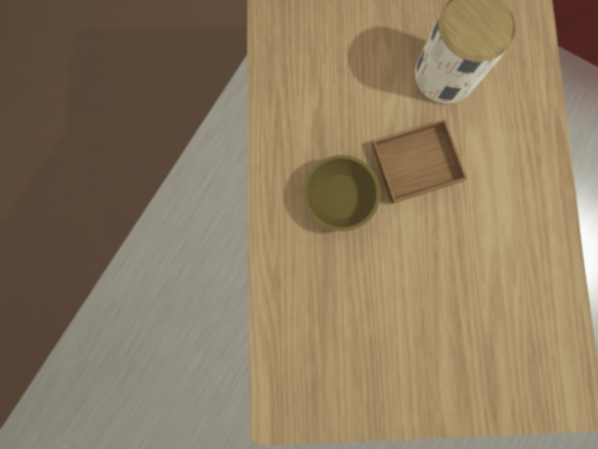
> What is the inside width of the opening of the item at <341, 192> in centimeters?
roughly 7.6 centimetres
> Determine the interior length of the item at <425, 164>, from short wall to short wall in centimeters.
roughly 8.3 centimetres
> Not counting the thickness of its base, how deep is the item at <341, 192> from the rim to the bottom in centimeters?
roughly 2.5 centimetres
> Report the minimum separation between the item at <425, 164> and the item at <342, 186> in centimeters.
roughly 1.3 centimetres
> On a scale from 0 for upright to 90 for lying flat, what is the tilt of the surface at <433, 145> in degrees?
roughly 90 degrees
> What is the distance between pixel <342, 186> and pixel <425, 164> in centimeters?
roughly 10.1 centimetres
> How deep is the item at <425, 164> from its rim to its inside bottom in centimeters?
roughly 1.4 centimetres
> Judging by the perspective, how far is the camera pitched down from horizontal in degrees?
roughly 83 degrees
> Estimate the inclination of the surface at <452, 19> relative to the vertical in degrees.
roughly 90 degrees
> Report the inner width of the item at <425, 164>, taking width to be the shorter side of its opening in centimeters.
roughly 6.9 centimetres
